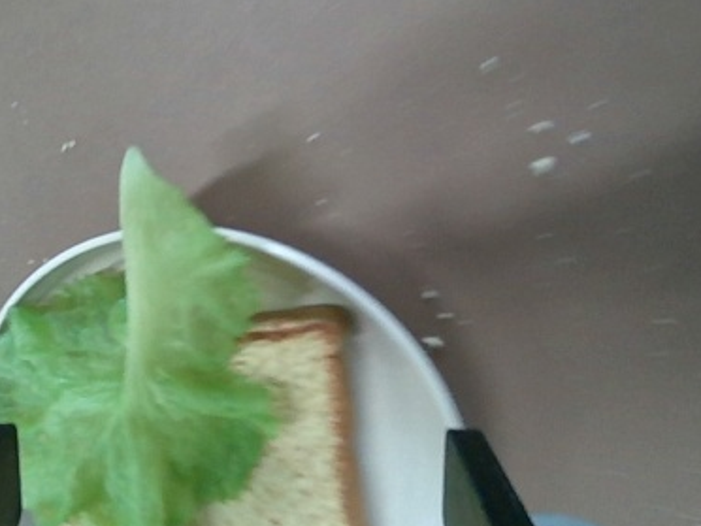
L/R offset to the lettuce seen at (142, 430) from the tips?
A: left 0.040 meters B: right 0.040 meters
A

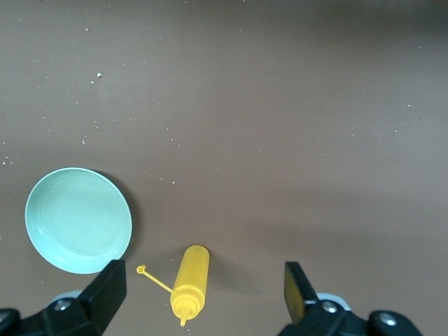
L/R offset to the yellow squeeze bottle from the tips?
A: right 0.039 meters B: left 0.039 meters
B

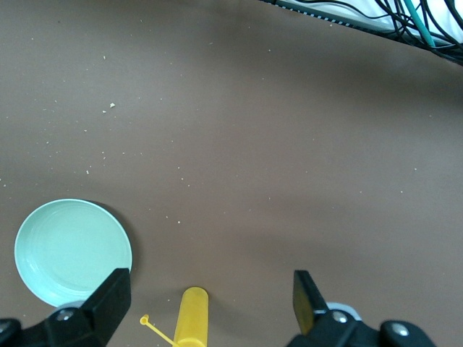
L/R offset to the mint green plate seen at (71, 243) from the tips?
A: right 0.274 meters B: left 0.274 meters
B

